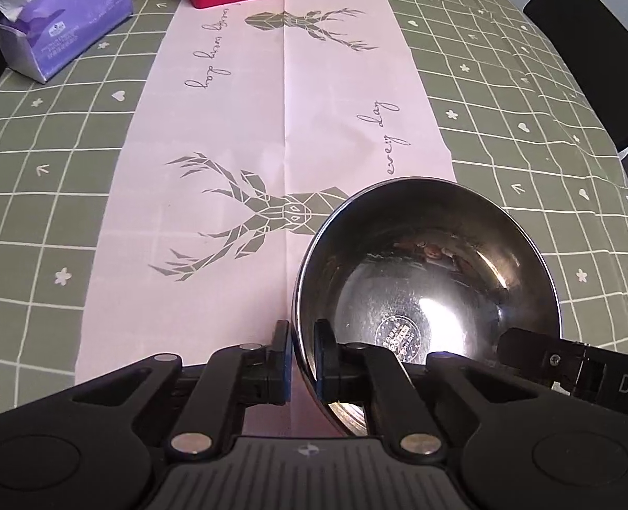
Depth estimate for the pink runner at (285, 97), please. A rough figure will do. Write 'n/a' for anything that's not in the picture.
~14 in

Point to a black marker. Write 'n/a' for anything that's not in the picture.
n/a

What is the depth value of the point at (587, 227)? A rough figure will do.
~13 in

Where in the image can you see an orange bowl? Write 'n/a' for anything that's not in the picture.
n/a

For the log: distance between the tissue pack at (65, 19) and the point at (337, 184)? A rough figure will do. Write 'n/a' for anything that's not in the picture.
~14 in

